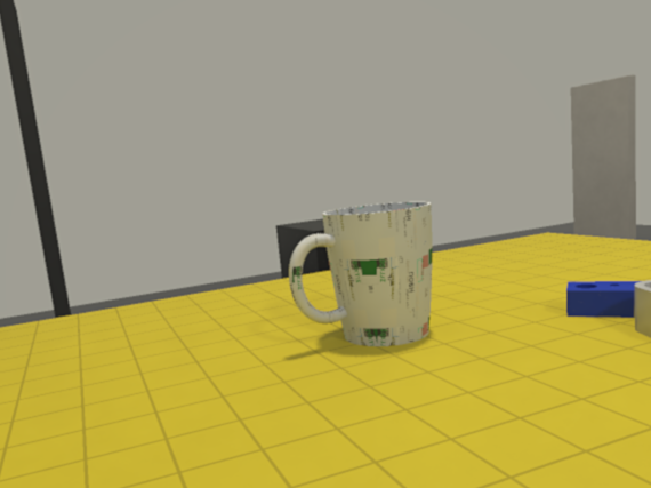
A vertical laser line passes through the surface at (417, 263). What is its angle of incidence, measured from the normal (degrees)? 86
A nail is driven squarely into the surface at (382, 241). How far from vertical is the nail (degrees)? 88
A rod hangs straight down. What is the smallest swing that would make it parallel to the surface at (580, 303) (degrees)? 0
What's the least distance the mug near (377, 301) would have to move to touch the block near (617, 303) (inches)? 4.4
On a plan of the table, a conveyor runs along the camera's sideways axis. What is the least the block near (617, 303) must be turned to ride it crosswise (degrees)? 65
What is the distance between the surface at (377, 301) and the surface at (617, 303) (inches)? 7.7
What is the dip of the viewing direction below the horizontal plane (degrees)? 7
